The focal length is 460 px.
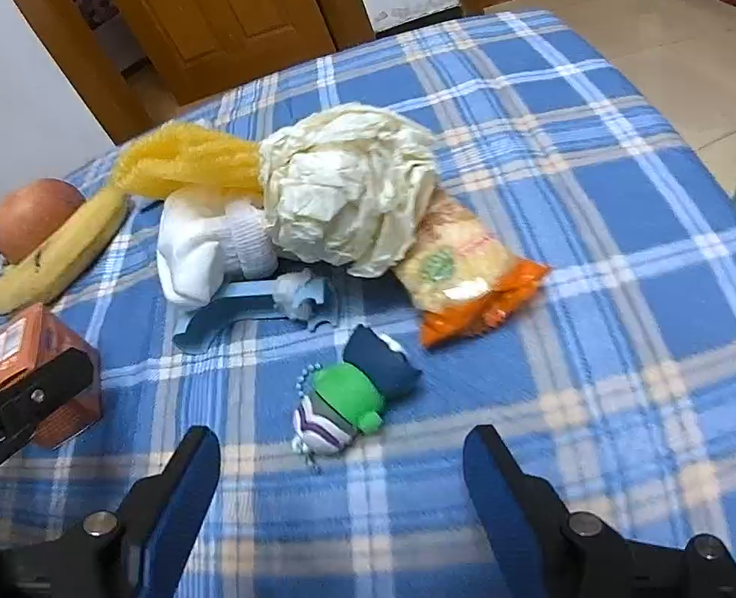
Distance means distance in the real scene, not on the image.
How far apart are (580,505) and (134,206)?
312mm

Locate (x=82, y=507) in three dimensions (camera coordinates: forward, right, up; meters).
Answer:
(0.161, -0.126, -0.092)

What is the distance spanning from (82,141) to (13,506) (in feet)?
5.075

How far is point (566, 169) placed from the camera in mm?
193

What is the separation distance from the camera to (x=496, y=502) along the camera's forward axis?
9.1 cm

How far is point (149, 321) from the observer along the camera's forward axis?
21.5 cm

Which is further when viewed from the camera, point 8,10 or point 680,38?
point 680,38

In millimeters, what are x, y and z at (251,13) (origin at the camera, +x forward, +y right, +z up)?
(1488, -429, 1106)

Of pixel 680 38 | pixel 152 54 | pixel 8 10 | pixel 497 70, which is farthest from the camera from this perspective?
pixel 152 54

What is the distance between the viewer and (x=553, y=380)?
0.466 ft

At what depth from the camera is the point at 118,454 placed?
0.567 feet

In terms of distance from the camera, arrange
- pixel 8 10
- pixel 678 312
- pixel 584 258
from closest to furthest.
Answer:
pixel 678 312 < pixel 584 258 < pixel 8 10

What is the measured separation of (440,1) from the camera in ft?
4.578

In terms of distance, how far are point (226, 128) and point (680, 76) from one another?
4.766 feet

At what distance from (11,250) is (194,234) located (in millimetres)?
197

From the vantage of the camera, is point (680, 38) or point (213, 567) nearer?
point (213, 567)

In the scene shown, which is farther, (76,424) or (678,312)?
(76,424)

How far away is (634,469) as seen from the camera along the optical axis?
11.7 centimetres

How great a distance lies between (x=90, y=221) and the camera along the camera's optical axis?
255 millimetres

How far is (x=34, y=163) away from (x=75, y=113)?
0.256 meters

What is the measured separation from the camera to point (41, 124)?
47.26 inches

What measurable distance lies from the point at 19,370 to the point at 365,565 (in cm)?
15.6

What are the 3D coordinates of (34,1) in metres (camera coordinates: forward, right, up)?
(0.900, -0.984, 0.927)
